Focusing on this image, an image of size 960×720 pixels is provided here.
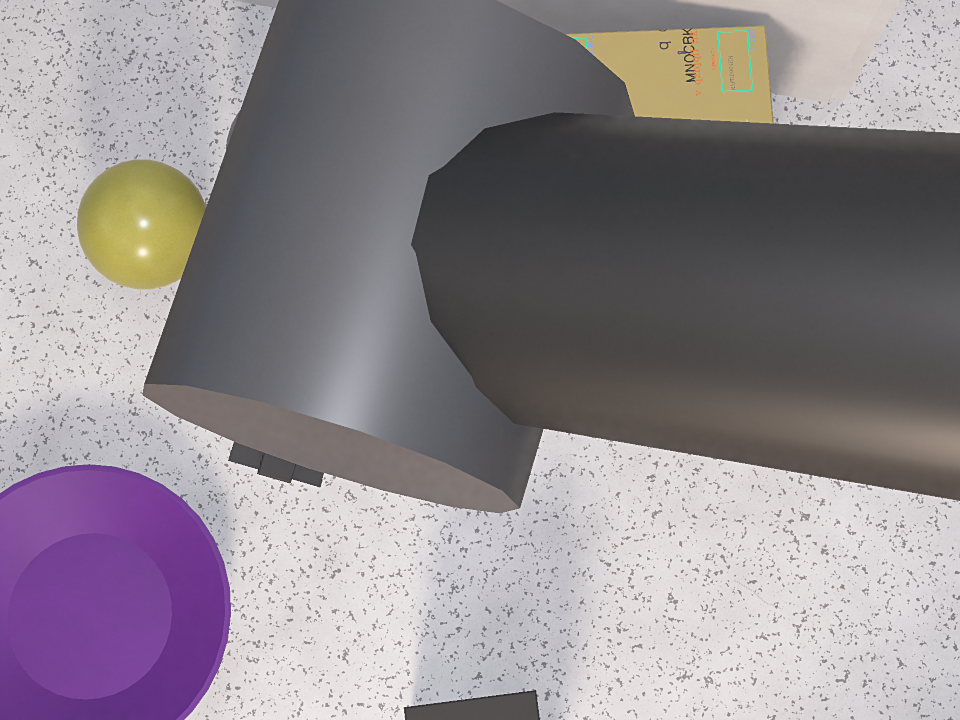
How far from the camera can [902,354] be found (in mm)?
349

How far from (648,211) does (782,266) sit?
0.037 metres

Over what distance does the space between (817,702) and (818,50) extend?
32.8 cm

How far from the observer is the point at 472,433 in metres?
0.422

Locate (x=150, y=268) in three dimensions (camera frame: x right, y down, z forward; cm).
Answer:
(-16.5, -4.6, 83.0)

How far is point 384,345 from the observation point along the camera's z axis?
0.411 metres

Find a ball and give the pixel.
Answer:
(140, 223)

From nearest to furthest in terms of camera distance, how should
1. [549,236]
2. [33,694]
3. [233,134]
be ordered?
[549,236] → [233,134] → [33,694]

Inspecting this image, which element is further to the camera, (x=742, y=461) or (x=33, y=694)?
(x=33, y=694)

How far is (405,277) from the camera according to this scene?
415 mm

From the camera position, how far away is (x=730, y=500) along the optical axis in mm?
852

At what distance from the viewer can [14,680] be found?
2.716 feet

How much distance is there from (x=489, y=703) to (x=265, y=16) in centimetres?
39.7

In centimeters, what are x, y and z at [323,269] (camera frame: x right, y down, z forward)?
(-3.9, -2.3, 41.5)

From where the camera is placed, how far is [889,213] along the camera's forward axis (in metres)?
0.355

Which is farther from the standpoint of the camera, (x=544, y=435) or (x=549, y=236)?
(x=544, y=435)

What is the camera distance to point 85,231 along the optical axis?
0.830 m

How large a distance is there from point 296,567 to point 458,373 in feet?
1.472
